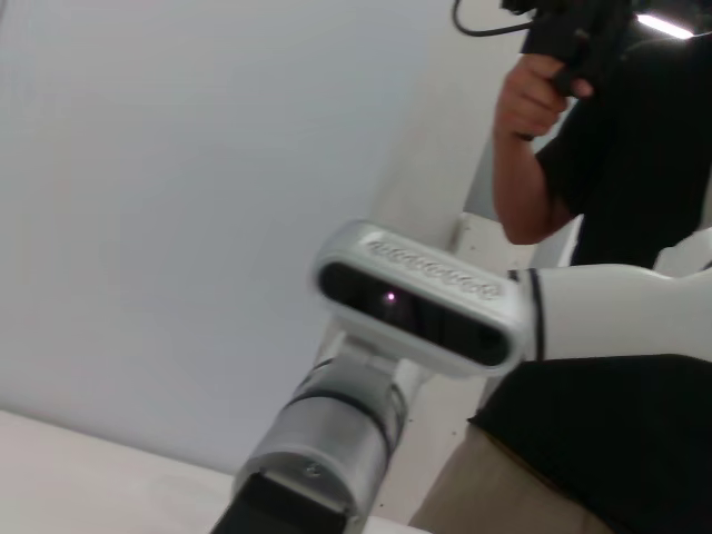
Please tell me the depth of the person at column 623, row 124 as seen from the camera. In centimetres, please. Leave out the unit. 79.1
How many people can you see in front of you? One person
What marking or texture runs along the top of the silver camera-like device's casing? A row of small round shapes runs along the top of its casing.
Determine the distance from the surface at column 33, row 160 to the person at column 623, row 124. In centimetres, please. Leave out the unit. 63.0
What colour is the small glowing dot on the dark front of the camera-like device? Pinkish purple
